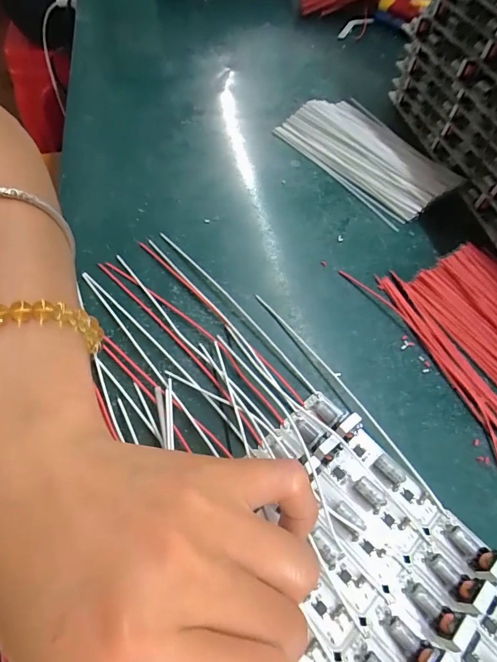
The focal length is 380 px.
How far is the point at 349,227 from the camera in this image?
10.11 inches

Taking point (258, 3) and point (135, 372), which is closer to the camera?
point (135, 372)

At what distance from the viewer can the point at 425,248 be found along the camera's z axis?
0.822ft

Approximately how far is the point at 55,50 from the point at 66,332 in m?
0.872

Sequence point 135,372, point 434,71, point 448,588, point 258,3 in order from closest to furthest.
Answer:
1. point 448,588
2. point 135,372
3. point 434,71
4. point 258,3

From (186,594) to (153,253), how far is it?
7.42 inches

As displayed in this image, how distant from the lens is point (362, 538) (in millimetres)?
158

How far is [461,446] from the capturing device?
184mm

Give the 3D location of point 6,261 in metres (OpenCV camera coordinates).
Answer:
(-0.121, -0.034, 0.188)

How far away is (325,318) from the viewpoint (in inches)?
8.65

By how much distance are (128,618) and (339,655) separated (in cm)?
9.5

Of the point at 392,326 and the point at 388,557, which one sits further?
the point at 392,326

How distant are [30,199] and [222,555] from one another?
0.180 metres

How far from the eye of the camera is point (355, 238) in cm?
25.2

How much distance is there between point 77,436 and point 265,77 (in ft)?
1.144

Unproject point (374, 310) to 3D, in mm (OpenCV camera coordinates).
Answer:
(75, -12, 224)

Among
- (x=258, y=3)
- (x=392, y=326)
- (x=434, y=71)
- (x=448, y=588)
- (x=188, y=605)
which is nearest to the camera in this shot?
(x=188, y=605)

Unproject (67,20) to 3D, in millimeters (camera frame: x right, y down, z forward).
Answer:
(-321, -551, 670)

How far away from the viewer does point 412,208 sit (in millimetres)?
260

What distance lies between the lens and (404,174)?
0.275m

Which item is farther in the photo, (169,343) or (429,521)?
(169,343)

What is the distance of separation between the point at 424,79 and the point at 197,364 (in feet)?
0.943

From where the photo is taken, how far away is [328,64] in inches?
13.84
